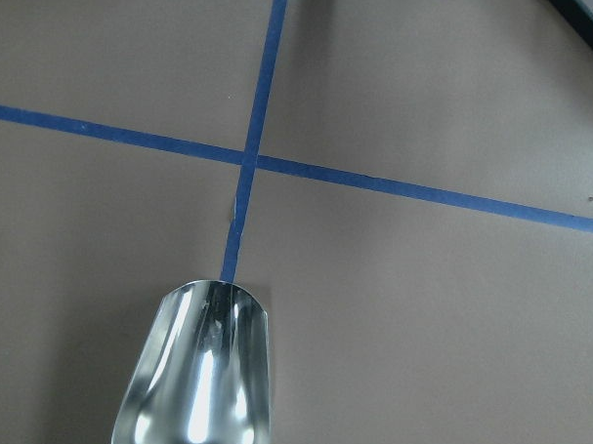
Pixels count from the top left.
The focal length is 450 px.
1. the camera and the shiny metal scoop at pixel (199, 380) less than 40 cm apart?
yes
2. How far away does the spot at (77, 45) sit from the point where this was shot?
31.5 cm
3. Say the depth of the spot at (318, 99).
32.8 cm
